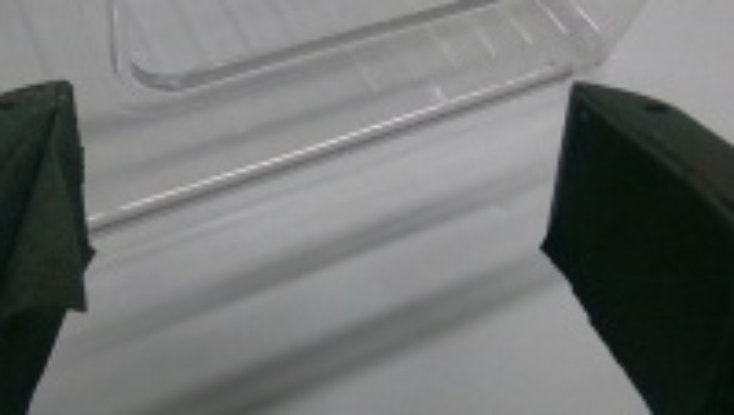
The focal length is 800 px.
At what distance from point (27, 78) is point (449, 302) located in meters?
0.088

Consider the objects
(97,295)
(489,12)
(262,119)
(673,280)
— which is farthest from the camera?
(489,12)

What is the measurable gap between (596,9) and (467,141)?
44 mm

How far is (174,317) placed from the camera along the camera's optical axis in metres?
0.142

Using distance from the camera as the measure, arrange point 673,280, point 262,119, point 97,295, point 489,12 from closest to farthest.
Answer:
1. point 673,280
2. point 97,295
3. point 262,119
4. point 489,12

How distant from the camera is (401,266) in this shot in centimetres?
15.7

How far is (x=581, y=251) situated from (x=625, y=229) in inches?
0.42

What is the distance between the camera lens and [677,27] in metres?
0.209

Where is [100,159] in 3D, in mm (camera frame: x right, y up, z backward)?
(-53, 9, -153)

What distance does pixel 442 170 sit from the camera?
0.170m

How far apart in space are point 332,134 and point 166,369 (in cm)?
6.0

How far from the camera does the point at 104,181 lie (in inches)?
5.92

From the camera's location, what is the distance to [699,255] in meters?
0.087

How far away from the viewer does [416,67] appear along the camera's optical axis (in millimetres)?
182

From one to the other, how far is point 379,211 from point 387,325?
0.080 feet

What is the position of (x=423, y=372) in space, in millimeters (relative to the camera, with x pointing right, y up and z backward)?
(10, -30, -147)

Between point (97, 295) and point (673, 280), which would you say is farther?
point (97, 295)

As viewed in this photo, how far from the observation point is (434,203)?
166 millimetres

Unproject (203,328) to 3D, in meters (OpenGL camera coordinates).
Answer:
(-0.030, -0.022, -0.142)

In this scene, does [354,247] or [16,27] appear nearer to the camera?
[16,27]

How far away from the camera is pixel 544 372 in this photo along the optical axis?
0.152 meters

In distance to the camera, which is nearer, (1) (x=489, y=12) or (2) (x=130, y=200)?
(2) (x=130, y=200)

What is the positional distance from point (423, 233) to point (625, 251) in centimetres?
6.5
